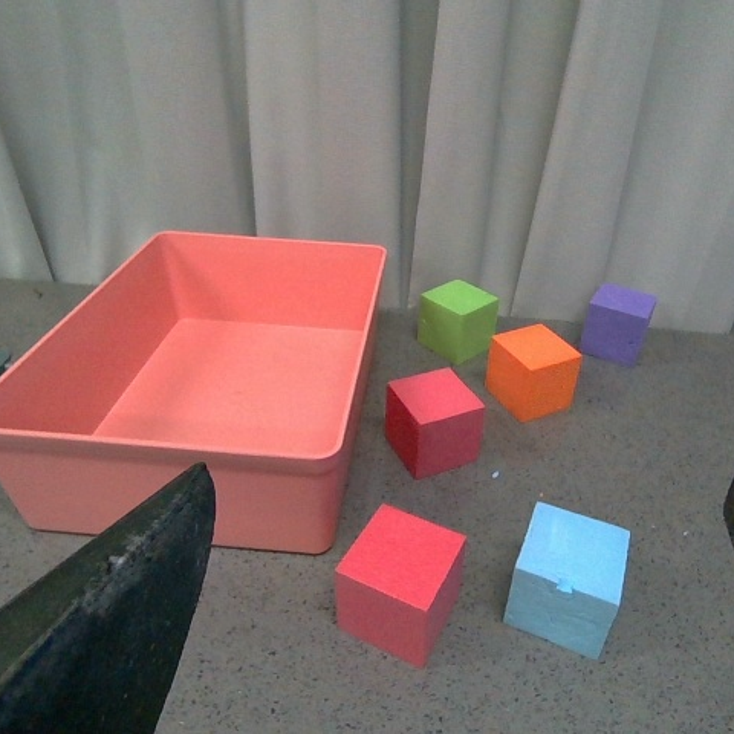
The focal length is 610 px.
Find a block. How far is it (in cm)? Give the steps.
Position in the image: (398, 577)
Edge pixels: (368, 641), (427, 520)
Apparent size = sqrt((427 - 368)^2 + (641 - 520)^2) = 135 px
Physical size: about 8.0 cm
Distance from the camera = focal length * physical size / apparent size = 610 * 8.0 / 135 = 36.1 cm
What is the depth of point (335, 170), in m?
0.67
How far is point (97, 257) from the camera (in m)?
0.75
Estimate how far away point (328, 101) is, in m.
0.63
